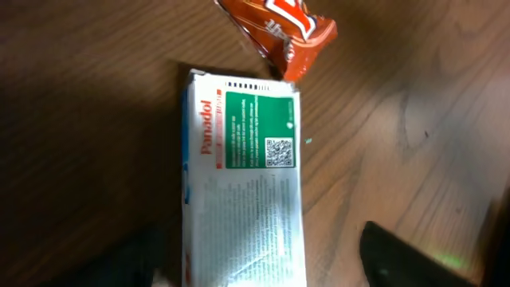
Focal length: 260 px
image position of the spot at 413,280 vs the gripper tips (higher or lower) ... lower
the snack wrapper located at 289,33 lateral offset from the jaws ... right: 0.017 meters
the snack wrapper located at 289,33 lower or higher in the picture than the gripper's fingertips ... higher
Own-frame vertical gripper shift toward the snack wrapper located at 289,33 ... up
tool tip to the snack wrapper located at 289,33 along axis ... 0.073 meters
